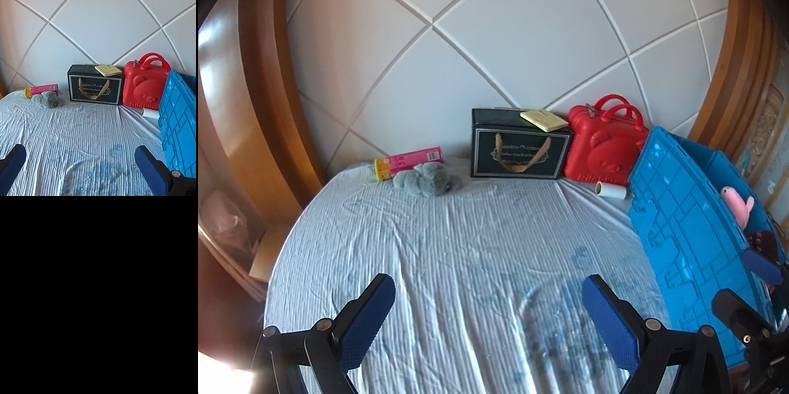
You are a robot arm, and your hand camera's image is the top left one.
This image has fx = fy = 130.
### Looking at this photo, what's the depth of the blue container seen at [184, 134]?
30.9 centimetres

### What distance is the red case seen at [143, 85] from the camera at?
61.0 centimetres

### Which one is less deep in the scene, the surface at [2, 163] or the white roll seen at [150, 112]?
the surface at [2, 163]

### Not the pixel distance, the real one: how far is the surface at [84, 166] from the blue container seen at [184, 134]?
37.0 centimetres

### distance the red case seen at [143, 85] and the surface at [2, 163]
62.4 centimetres

### Ranking the surface at [53, 62] and the surface at [169, 15] by distance from the camera, which comes out farther?
the surface at [53, 62]

### What's the z-distance of the surface at [84, 166] from the camera?
45.5 centimetres

### How far is the surface at [104, 141] from me, looking through this camera?
55.4 centimetres

